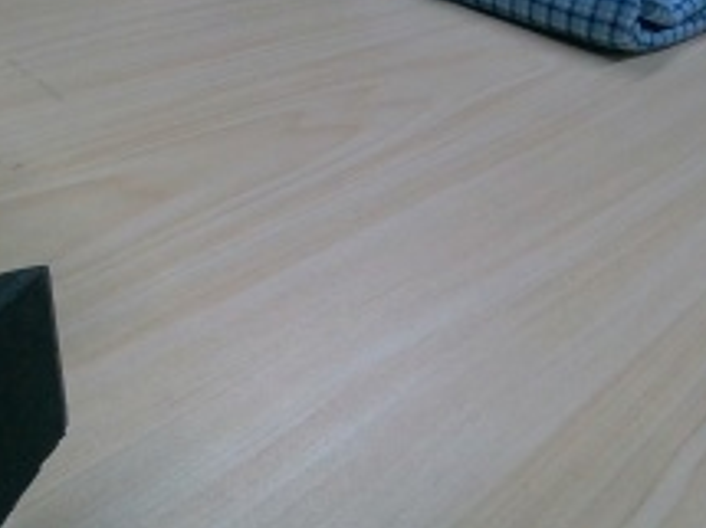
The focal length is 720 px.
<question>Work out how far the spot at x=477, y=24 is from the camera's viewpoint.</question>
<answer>It's 14.3 inches away.</answer>
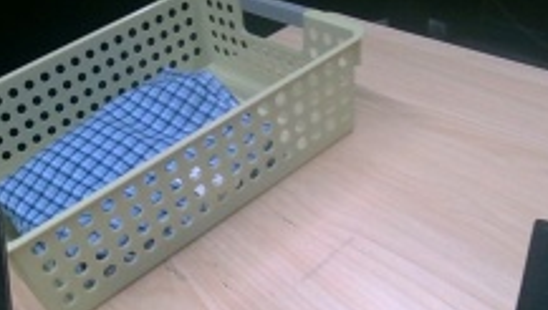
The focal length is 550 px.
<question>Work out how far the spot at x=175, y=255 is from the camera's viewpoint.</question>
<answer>It's 14.4 inches away.</answer>
